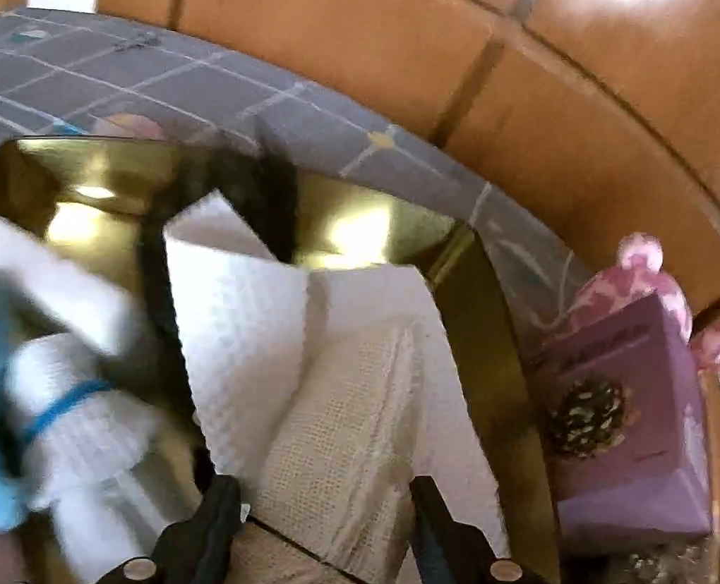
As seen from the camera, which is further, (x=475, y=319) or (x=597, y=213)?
(x=597, y=213)

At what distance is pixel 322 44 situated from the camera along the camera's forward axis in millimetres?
428

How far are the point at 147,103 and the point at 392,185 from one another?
213 millimetres

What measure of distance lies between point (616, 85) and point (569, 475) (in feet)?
1.215

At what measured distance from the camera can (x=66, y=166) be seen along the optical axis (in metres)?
0.190

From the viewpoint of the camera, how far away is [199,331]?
0.363 feet

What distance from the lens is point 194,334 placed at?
11.0cm

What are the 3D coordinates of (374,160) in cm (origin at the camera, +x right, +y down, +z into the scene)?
(1.3, -11.0, 35.0)

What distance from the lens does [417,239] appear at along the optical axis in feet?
0.823

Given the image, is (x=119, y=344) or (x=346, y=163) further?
(x=346, y=163)

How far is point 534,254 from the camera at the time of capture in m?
0.356

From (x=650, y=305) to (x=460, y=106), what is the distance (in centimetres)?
30.3

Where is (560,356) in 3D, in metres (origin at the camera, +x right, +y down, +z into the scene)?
(0.117, 0.033, 0.231)

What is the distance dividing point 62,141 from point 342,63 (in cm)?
33.7

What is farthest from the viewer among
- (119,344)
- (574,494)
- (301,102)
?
(301,102)

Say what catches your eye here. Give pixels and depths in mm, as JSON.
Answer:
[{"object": "shiny gold tray", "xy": [481, 276], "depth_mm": 227}, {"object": "blue collar", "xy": [47, 417], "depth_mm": 95}]

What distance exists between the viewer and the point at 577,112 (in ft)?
1.207

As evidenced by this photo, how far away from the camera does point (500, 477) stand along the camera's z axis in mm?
168
